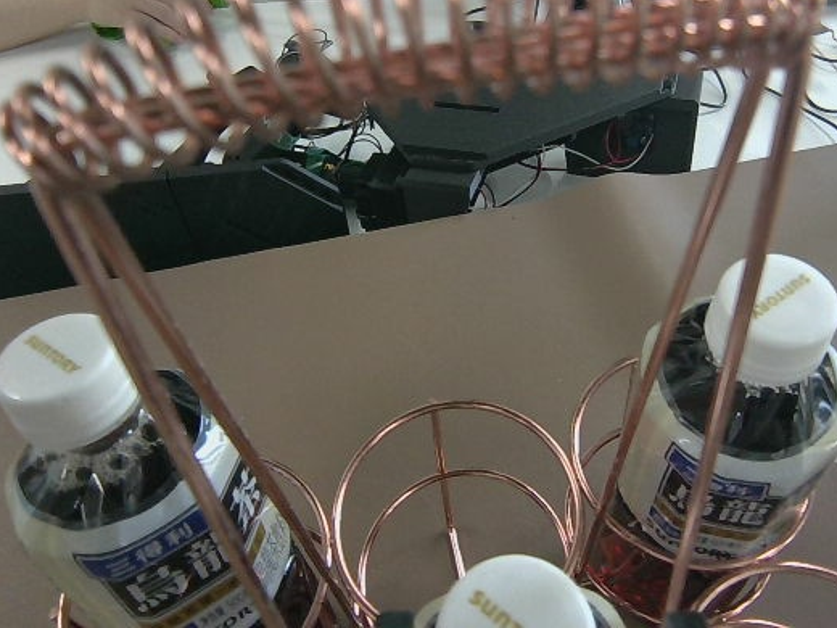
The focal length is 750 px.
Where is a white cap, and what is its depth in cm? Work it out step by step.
Position in the image: (61, 385)
Endpoints: (31, 327), (91, 441)
Size in the image = sqrt((91 - 31)^2 + (441 - 327)^2) = 129 px
Physical size: about 3.3 cm
Distance from the camera = focal length * physical size / size in the image = 750 * 3.3 / 129 = 19.2 cm
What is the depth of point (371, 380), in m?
0.428
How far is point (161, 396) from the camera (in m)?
0.121
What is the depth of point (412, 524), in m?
0.370
